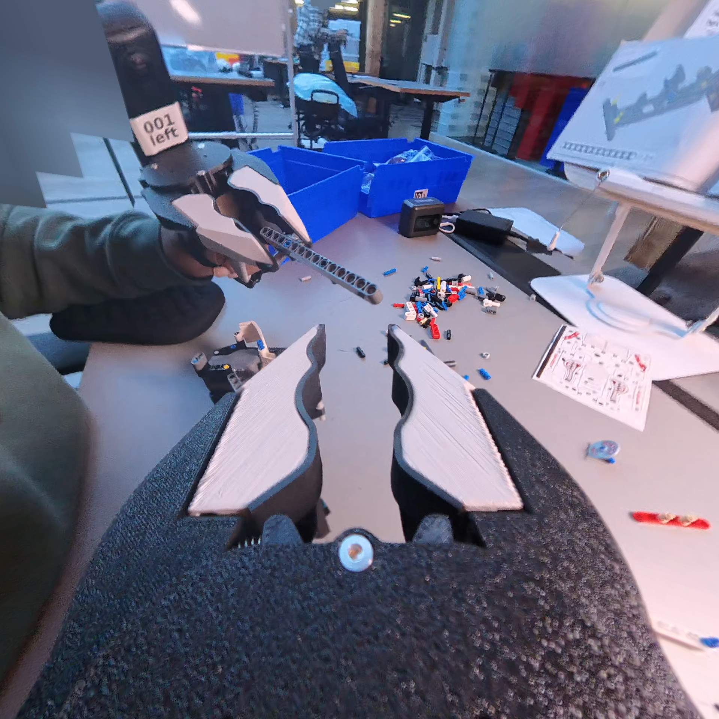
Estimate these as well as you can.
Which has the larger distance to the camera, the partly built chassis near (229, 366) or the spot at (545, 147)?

The spot at (545, 147).

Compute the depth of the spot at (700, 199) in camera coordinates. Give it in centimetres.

29.3 centimeters.

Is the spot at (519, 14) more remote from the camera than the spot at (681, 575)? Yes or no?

Yes.

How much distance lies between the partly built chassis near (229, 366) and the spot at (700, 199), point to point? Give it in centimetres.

47.2 centimeters.

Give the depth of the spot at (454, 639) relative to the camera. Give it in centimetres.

4.2 centimeters.

